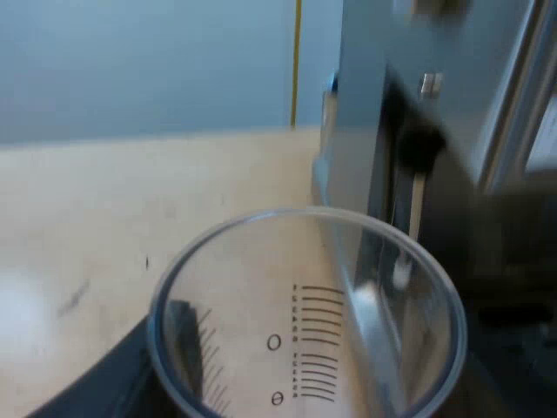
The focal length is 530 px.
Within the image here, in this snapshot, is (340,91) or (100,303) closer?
(340,91)

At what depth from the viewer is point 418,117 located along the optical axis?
0.956ft

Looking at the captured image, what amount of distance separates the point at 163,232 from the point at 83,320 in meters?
0.115

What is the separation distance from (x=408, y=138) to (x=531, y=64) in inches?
5.07

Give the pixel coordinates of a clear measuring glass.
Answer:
(305, 313)

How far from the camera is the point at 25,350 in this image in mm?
415

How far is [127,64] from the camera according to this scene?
1.022m

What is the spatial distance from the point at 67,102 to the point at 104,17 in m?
0.189

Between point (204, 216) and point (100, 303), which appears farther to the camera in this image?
point (204, 216)

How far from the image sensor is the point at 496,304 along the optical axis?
380 mm

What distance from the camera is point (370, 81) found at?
32.7 centimetres

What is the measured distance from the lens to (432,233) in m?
0.365

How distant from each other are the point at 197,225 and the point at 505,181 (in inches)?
14.27

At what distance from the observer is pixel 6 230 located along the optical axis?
0.513 meters

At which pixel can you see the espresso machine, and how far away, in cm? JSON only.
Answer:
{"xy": [435, 104], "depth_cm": 23.9}

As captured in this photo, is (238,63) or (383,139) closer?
(383,139)

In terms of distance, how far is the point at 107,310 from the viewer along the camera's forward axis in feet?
1.456

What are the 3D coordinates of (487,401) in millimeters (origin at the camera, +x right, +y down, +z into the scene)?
(30, 26, 78)

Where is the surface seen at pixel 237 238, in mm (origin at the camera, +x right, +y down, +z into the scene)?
(-10, 3, 109)
